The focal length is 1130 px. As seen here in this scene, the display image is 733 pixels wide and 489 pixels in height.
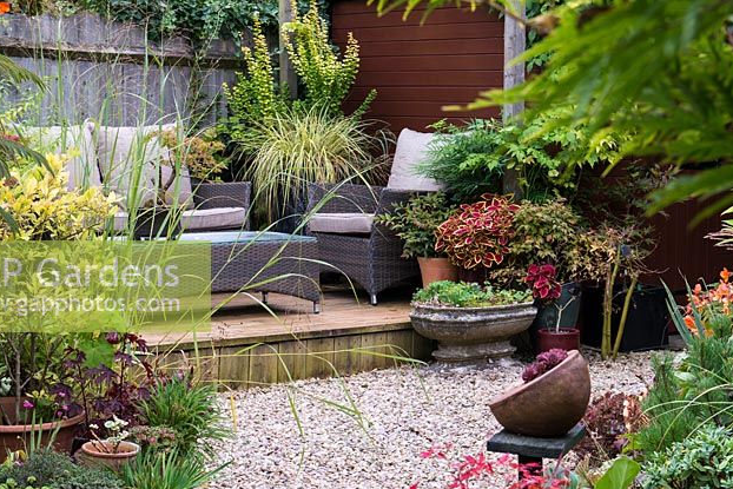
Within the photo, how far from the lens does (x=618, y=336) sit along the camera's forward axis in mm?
6285

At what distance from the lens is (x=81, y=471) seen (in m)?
3.13

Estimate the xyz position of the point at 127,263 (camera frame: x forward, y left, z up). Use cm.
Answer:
(374, 79, -6)

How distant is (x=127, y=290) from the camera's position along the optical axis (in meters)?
3.80

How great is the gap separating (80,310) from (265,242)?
8.09 ft

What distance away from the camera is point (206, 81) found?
7.93 metres

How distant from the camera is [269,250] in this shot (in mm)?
6060

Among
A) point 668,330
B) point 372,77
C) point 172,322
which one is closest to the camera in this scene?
point 172,322

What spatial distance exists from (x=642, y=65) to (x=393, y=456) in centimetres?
410

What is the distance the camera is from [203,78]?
7687 millimetres

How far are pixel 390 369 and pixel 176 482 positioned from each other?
291cm

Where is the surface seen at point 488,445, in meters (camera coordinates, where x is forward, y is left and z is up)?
(2.73, -0.30, -0.49)

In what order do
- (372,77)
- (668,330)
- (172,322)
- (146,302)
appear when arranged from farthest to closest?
(372,77)
(668,330)
(172,322)
(146,302)

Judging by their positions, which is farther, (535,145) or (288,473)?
(535,145)

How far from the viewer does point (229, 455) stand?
445 cm

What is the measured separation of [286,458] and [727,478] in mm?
2271

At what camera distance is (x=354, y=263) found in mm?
6697

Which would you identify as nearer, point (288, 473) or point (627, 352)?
point (288, 473)

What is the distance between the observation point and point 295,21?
768 cm

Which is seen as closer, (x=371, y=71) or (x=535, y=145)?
(x=535, y=145)

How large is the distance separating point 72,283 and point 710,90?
3.19 m

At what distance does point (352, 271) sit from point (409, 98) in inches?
67.7

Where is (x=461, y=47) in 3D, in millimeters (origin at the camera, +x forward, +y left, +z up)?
(7505, -635, 1317)
